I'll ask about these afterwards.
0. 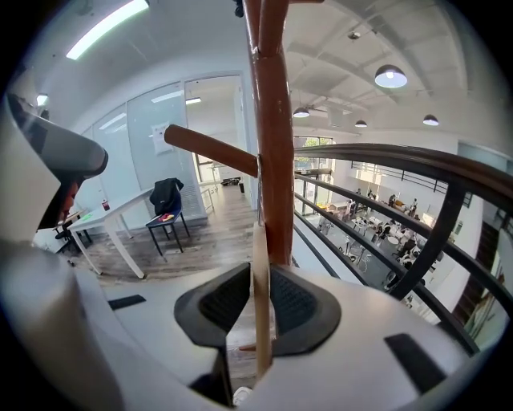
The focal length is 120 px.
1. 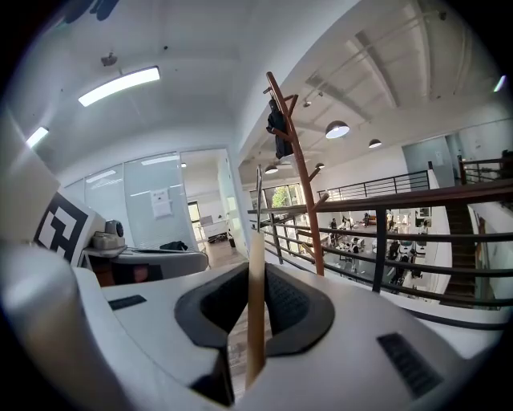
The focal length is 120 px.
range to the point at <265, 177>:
576.2cm
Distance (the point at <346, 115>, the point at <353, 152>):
181.7cm
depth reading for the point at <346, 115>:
306.7cm
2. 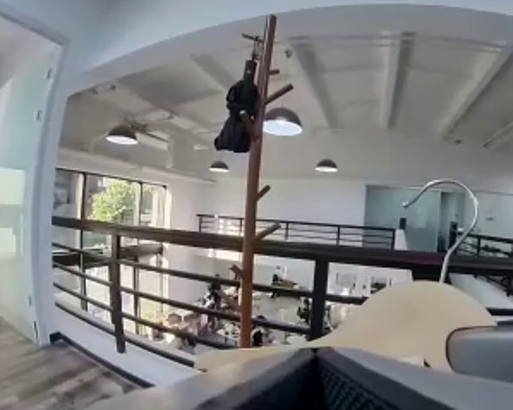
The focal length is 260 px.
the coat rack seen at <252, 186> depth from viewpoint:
72.9cm
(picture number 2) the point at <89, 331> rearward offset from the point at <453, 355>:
175.1cm
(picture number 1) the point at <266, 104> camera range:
115.9cm
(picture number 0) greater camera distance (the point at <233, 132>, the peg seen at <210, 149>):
The point at <233, 132>
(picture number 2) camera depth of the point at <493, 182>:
465.5cm
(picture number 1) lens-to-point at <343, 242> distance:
481.0cm
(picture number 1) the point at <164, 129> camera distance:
179.6cm
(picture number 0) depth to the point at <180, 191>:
189.1cm
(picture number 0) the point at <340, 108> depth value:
332.2cm
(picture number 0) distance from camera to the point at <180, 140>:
8.3cm
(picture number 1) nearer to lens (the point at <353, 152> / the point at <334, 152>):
The point at <353, 152>
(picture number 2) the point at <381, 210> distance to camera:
592.4cm
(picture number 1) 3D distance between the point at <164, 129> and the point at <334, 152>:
655.7cm
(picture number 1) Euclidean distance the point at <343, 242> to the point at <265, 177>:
480.9cm
